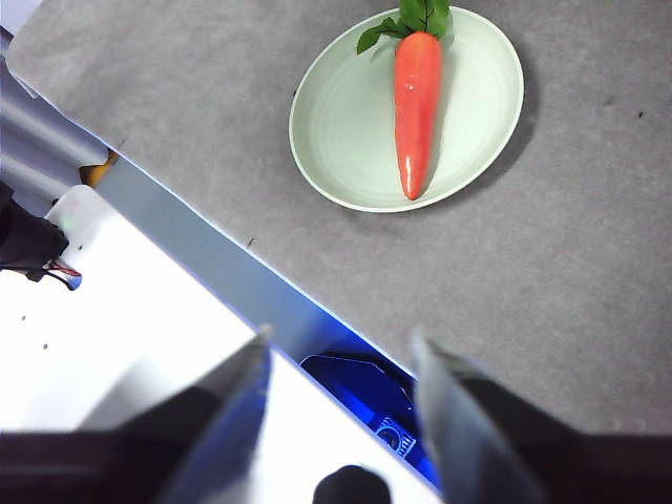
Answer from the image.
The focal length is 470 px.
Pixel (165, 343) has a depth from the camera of 424 mm.
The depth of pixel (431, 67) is 386 mm.
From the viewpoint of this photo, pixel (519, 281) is 340 mm away.
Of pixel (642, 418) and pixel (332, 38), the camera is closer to pixel (642, 418).
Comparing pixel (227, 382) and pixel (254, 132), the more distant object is pixel (254, 132).
